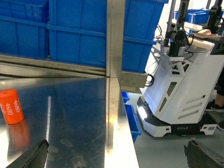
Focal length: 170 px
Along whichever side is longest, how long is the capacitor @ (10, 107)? 93mm
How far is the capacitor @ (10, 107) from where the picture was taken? 434mm
